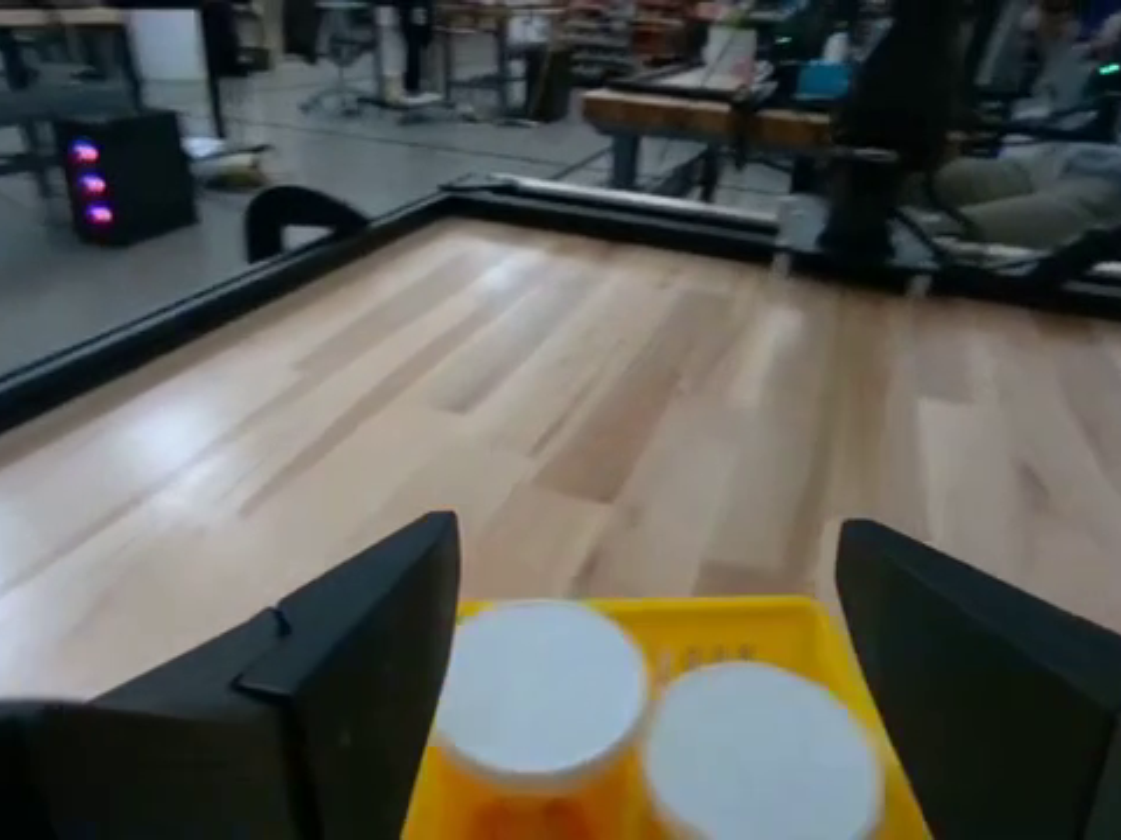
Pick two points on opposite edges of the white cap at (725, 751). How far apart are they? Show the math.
Actual size ≈ 4.5 cm
Edges: (645, 751), (872, 751)
Size in pixels = 872 - 645 = 227 px
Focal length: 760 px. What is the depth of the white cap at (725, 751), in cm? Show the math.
Depth = focal length * actual size / size in pixels = 760 * 4.5 / 227 = 15.1 cm
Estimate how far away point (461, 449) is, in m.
0.367
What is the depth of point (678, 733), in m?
0.151
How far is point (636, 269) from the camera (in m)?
0.614
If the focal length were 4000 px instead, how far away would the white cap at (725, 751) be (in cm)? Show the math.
Depth = focal length * actual size / size in pixels = 4000 * 4.5 / 227 = 79.3 cm
